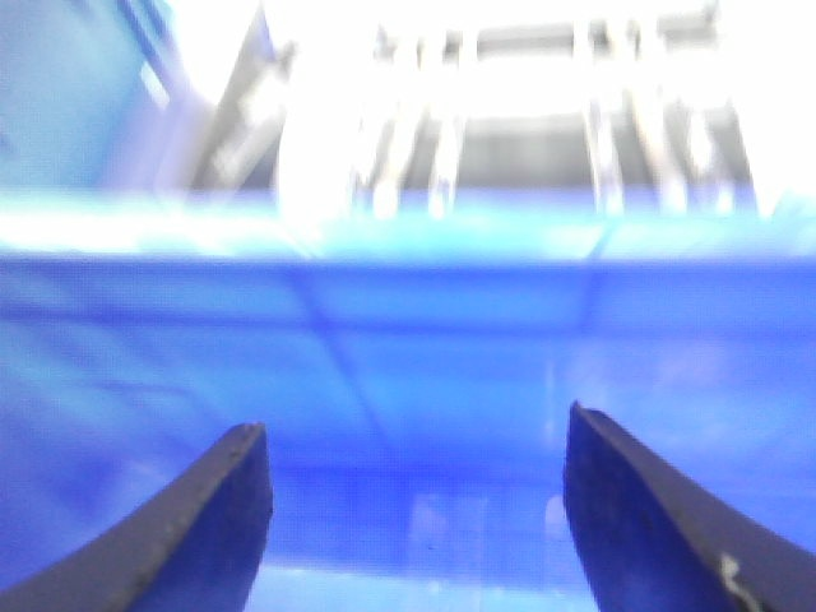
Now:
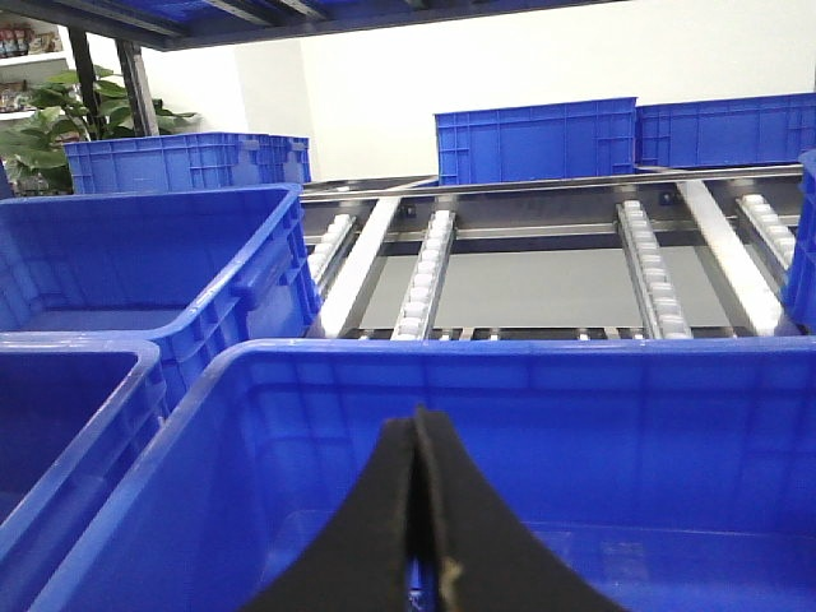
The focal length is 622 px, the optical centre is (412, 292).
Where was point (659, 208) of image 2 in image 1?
out of view
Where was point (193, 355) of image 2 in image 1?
out of view
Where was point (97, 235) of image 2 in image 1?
out of view
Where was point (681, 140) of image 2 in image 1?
out of view
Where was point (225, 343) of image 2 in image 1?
out of view
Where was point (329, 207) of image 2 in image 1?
out of view
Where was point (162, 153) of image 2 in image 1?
out of view
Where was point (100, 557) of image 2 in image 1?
out of view
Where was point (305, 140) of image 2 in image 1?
out of view
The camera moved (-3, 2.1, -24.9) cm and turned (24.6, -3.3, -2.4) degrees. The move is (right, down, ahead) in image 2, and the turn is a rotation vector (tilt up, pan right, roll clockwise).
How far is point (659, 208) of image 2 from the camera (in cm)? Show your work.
Match in image 1: out of view, so can't triangulate
Depth: about 92.3 cm
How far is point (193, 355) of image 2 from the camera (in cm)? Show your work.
Match in image 1: out of view, so can't triangulate
Depth: about 47.9 cm
